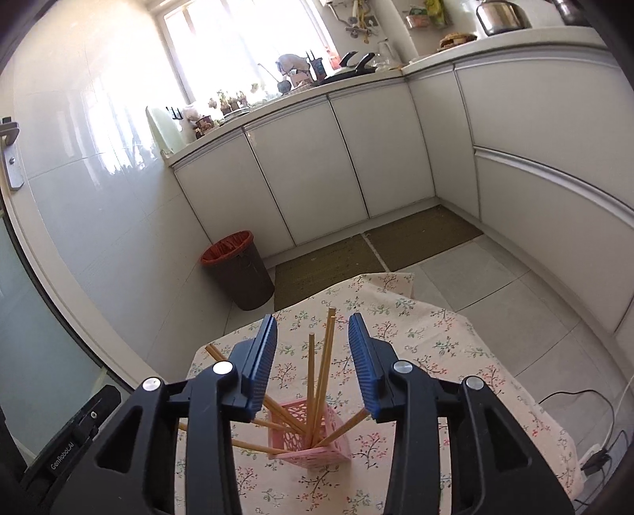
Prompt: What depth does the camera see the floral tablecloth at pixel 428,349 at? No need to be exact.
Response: 14 inches.

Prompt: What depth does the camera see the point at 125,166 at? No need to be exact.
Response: 26 inches.

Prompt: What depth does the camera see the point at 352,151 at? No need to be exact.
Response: 41 inches.

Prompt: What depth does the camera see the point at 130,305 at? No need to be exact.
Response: 22 inches.

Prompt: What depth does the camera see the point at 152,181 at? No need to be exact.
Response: 32 inches.

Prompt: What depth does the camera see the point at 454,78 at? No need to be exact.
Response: 22 inches.

